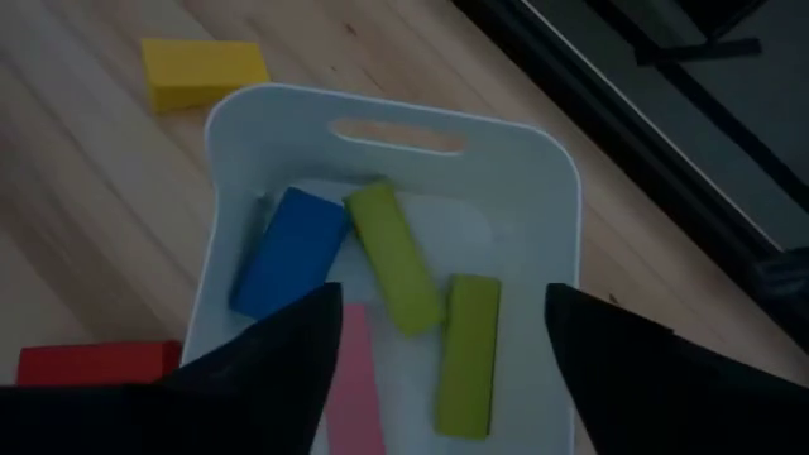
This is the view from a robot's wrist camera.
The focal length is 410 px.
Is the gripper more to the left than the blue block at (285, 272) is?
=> no
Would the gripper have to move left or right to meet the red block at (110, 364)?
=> left
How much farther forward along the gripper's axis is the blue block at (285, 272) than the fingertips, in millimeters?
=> approximately 68 mm
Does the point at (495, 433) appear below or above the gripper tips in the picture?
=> below
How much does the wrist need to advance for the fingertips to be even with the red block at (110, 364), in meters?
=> approximately 0.053 m
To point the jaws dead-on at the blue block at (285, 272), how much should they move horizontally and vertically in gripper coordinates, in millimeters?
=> 65 mm to the left; 26 mm down
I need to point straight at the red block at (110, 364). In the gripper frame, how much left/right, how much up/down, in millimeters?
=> 144 mm to the left; 65 mm down
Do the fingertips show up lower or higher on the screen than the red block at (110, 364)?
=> higher
